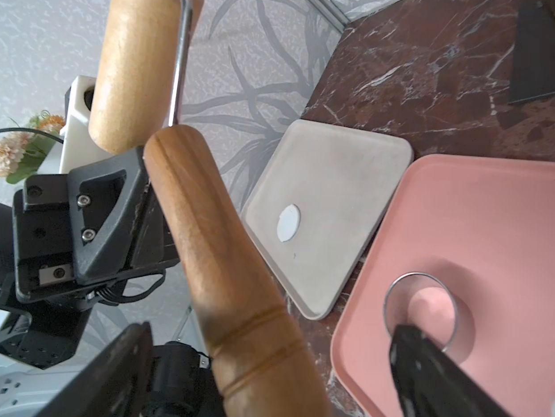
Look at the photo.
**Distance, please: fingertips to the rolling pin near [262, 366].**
1.4 cm

